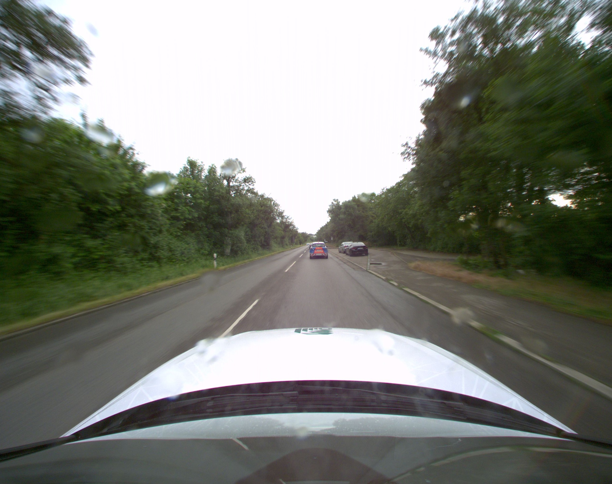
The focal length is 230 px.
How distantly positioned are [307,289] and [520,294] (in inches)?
219

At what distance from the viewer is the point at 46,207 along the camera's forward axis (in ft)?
25.2

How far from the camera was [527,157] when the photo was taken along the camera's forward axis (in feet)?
16.2

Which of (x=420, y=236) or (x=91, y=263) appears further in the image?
(x=420, y=236)

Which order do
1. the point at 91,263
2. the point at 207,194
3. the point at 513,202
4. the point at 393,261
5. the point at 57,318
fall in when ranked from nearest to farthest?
the point at 57,318
the point at 513,202
the point at 91,263
the point at 393,261
the point at 207,194

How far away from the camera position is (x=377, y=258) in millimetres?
18431

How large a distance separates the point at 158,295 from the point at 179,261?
659 cm

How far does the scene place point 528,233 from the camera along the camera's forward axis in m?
6.83

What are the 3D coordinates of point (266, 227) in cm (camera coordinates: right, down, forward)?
(-778, -234, 4063)

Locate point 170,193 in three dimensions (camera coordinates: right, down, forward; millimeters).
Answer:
(-11019, -3662, 18021)

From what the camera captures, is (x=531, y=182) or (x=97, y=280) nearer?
(x=531, y=182)

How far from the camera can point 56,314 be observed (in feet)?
17.9

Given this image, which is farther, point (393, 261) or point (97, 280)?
point (393, 261)

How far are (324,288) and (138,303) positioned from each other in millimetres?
5592

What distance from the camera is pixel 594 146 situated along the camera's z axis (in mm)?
3975

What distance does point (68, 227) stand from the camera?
10509mm

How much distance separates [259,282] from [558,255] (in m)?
9.99

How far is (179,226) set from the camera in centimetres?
1761

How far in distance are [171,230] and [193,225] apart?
136 inches

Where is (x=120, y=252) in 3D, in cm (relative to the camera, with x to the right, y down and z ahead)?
(-907, 55, 1093)

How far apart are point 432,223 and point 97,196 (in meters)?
17.7

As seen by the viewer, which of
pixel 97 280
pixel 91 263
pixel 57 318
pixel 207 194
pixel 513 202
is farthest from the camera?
pixel 207 194

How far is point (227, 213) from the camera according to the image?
2339cm
